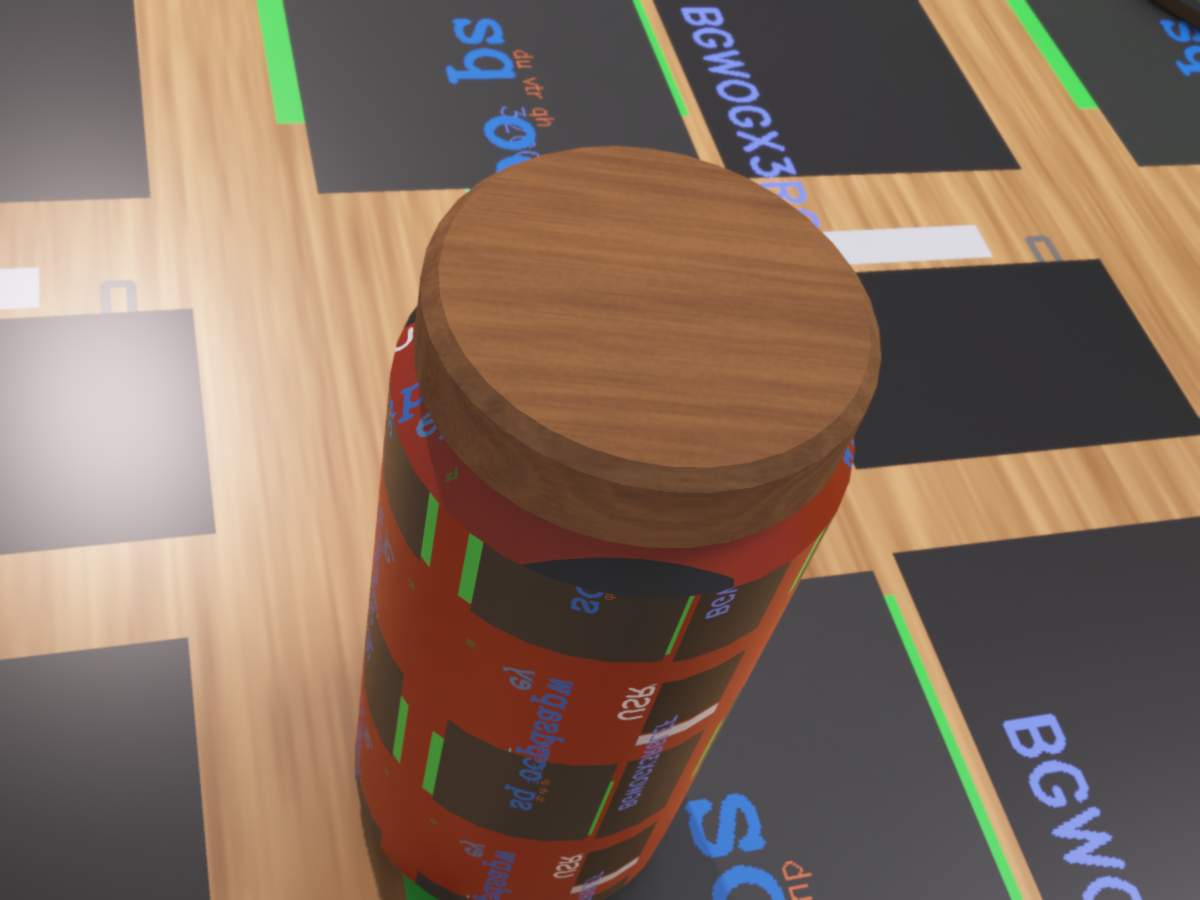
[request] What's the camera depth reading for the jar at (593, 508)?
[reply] ~15.8 cm
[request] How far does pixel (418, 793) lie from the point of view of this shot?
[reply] ~22.6 cm
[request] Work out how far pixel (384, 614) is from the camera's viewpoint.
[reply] ~20.4 cm
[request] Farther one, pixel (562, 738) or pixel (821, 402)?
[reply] Pixel (562, 738)
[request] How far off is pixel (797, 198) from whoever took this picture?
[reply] ~39.9 cm
